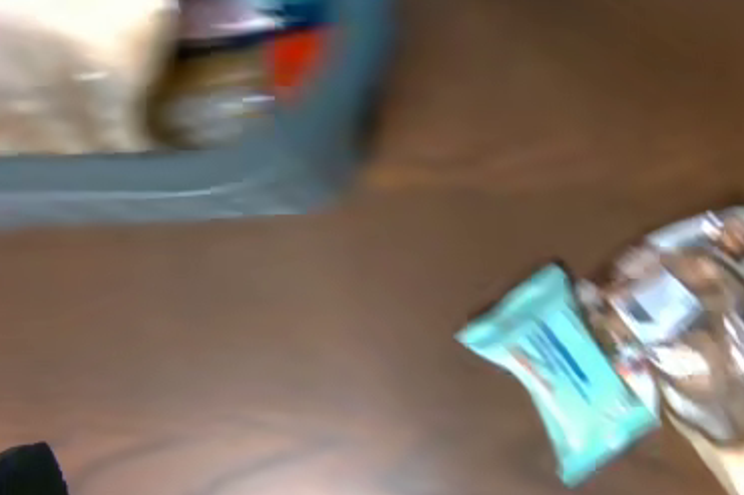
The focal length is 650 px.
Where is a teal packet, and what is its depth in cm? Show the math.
Position in the image: (528, 335)
Edge pixels: (505, 297), (620, 451)
Size in the image = √((620 - 505)² + (451 - 297)²) = 192 px
Real size ≈ 13.2 cm
Depth = focal length × real size / size in the image = 650 × 13.2 / 192 = 44.7 cm
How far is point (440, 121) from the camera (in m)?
0.502
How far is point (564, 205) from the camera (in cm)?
49.4
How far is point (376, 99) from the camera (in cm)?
50.4
